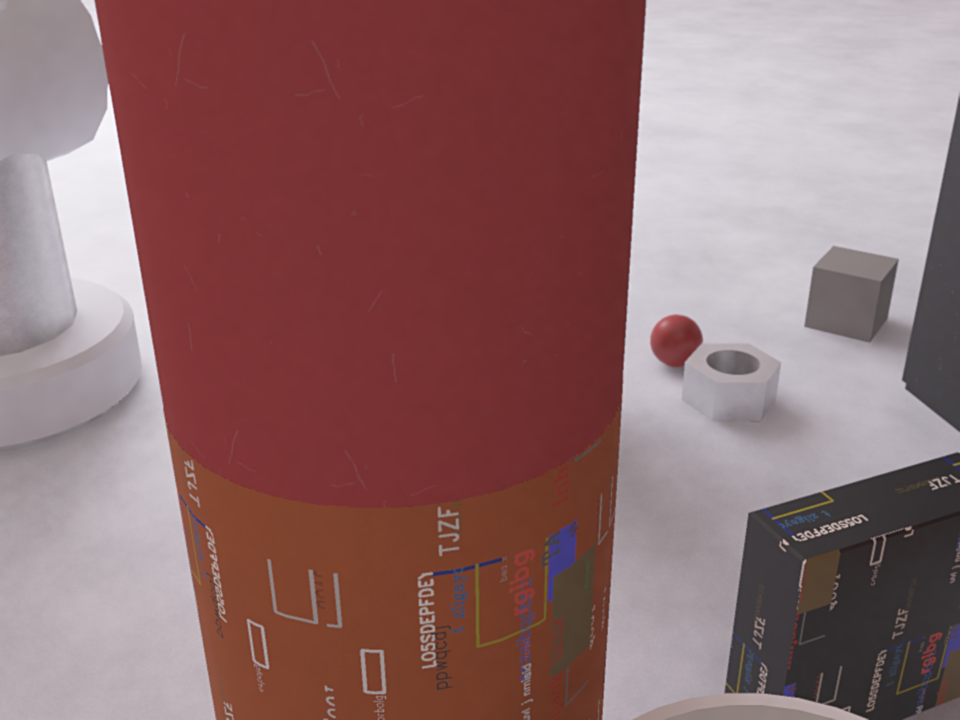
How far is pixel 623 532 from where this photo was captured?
1.371 ft

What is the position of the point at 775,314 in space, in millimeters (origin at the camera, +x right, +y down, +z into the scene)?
(162, -25, 589)

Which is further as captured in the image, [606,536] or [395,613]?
[606,536]

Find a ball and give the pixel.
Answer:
[675,339]

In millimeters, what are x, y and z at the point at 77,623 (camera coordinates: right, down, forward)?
(-140, 92, 375)

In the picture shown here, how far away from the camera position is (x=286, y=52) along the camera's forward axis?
0.138 m

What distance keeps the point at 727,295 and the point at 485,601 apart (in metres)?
0.456

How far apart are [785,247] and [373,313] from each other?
56.3 centimetres

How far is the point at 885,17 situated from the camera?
1338 mm

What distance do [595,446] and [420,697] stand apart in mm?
54

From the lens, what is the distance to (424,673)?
0.617 ft

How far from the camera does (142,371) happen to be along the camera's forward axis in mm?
537

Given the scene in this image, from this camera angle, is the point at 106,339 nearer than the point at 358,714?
No

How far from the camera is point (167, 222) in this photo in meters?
0.161

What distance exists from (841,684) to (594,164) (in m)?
0.212

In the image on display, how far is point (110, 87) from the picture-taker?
166 millimetres

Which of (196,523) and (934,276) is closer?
(196,523)

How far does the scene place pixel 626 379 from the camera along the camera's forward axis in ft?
1.725
